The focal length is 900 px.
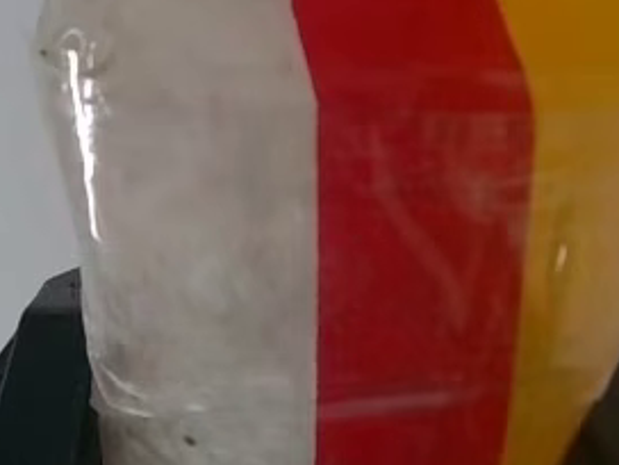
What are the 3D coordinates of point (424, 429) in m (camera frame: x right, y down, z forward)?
(0.008, 0.014, 0.063)

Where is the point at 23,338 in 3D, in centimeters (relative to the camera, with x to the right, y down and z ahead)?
(-2.2, 0.8, 6.8)

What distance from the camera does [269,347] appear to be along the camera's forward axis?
0.200 feet

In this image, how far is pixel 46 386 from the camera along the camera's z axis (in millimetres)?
66

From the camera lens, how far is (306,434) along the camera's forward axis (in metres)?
0.063

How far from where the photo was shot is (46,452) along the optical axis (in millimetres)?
61

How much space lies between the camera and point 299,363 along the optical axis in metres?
0.061

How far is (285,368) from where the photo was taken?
61 mm

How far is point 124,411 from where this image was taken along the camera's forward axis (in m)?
0.065

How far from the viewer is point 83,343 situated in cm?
6.9

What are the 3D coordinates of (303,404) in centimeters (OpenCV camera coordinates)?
(-0.1, 1.2, 6.2)

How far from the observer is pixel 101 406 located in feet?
0.216
